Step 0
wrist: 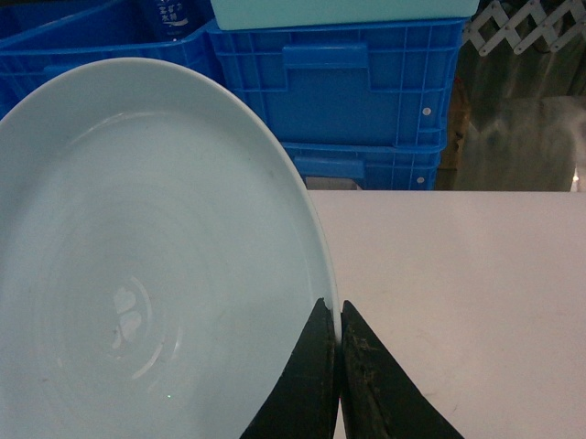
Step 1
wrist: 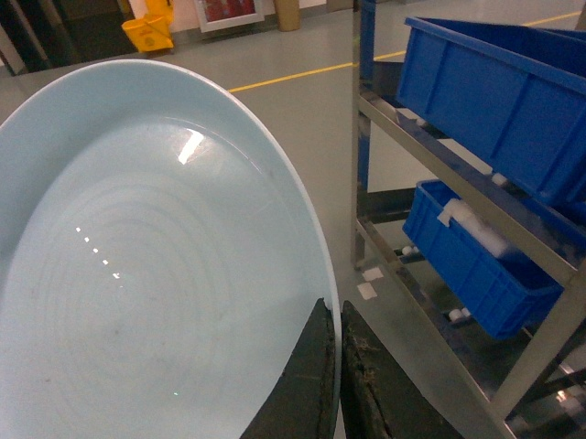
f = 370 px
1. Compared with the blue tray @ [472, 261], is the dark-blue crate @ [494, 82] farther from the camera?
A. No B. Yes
A
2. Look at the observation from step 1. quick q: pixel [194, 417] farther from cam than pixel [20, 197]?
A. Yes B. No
B
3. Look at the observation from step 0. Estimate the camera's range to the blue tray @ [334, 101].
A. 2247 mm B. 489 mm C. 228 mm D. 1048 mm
B
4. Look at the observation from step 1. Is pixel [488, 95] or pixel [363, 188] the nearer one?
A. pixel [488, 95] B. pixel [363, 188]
A
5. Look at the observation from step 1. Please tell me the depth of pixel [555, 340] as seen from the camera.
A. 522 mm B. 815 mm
A
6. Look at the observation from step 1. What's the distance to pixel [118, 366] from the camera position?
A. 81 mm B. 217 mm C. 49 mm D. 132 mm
D
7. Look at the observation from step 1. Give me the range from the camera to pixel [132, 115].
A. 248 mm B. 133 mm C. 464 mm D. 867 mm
B
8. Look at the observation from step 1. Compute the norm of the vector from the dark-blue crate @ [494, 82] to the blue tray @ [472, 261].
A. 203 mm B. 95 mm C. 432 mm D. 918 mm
C
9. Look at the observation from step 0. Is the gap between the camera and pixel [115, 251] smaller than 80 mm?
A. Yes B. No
B
